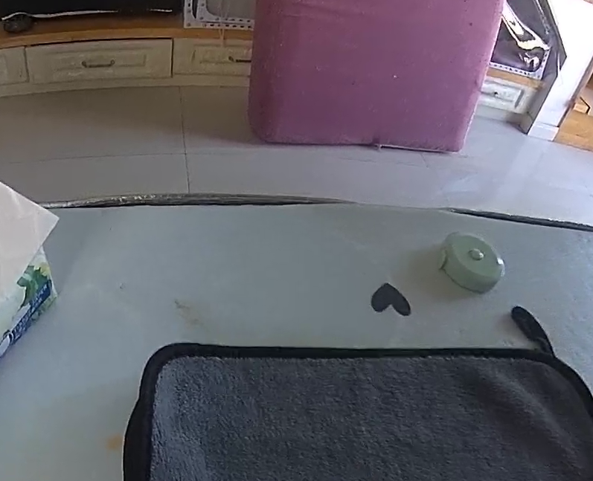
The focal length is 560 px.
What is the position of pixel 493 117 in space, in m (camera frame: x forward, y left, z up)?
(2.242, -0.838, 0.558)

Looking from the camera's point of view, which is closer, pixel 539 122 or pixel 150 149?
pixel 150 149

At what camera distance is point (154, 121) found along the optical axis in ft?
5.694

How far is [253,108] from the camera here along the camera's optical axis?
5.650ft

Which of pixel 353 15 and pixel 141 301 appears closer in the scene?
pixel 141 301

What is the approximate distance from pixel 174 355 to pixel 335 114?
1531 mm

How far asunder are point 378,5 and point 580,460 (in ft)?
4.880

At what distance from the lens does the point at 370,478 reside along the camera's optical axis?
26.7 centimetres

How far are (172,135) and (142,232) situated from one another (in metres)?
1.396

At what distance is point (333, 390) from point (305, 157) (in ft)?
4.852

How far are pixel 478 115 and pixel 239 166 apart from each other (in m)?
1.148

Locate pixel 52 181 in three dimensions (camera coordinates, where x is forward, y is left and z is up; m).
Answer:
(1.474, 0.677, 0.196)

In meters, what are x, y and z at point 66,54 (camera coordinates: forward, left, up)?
(1.678, 0.722, 0.661)

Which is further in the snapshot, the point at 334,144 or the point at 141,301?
the point at 334,144

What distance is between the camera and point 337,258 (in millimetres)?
386

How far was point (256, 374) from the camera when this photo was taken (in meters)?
0.296

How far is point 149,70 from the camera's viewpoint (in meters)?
1.804

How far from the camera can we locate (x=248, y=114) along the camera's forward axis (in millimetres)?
1760

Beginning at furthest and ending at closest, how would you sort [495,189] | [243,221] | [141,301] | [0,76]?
[495,189] → [0,76] → [243,221] → [141,301]

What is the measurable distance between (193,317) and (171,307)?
15mm

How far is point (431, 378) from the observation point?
0.322m

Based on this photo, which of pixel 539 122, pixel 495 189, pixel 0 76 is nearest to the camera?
pixel 0 76

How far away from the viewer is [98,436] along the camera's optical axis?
0.855 feet
